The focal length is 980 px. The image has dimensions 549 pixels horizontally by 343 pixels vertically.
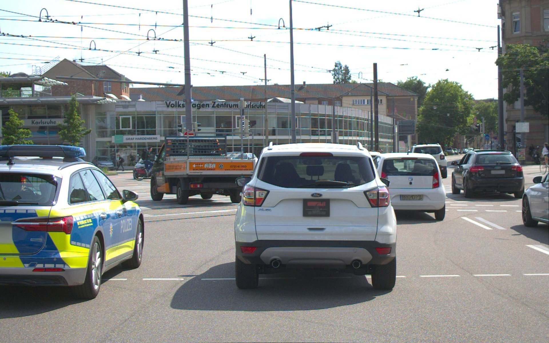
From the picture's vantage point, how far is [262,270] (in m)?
10.2

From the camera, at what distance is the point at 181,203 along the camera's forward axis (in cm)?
2779

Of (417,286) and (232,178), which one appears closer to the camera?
(417,286)

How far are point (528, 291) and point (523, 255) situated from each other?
160 inches

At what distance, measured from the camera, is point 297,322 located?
29.9ft

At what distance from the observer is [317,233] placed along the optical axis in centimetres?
1012

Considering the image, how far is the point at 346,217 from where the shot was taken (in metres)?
10.1

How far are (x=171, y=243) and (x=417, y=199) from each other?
6.65 meters

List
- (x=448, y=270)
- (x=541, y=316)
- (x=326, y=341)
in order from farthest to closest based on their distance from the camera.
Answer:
(x=448, y=270)
(x=541, y=316)
(x=326, y=341)

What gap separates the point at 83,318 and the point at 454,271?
5.78 metres

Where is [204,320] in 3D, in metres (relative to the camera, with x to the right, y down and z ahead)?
(-0.64, 1.41, 9.09)

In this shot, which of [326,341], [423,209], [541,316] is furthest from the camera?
[423,209]

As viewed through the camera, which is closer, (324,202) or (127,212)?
(324,202)

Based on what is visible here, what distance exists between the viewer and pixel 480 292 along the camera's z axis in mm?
11018

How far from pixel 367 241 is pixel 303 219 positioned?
688 mm

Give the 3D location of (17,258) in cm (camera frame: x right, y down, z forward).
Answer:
(-241, 85, 928)

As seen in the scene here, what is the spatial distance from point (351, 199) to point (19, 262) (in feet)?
11.1

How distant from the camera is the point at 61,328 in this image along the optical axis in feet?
28.8

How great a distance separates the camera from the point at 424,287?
11576mm

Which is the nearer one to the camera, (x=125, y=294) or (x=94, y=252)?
(x=94, y=252)

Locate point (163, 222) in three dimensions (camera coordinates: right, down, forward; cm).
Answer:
(-232, 115, 2087)

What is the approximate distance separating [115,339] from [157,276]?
13.9 ft

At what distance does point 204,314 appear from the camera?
31.6 ft
